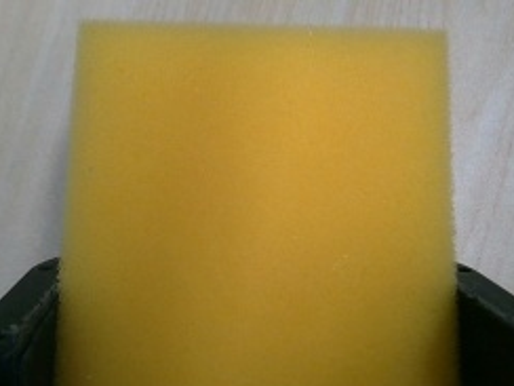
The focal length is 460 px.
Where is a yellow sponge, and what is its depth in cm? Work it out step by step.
Pixel: (258, 384)
Edges: (62, 264), (451, 264)
Span in pixels = 451 - 62 = 389 px
Real span ≈ 6.6 cm
Distance = focal length · real span / span in pixels = 460 · 6.6 / 389 = 7.8 cm
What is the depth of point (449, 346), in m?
0.077
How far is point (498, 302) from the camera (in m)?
0.075
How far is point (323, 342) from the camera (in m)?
0.073
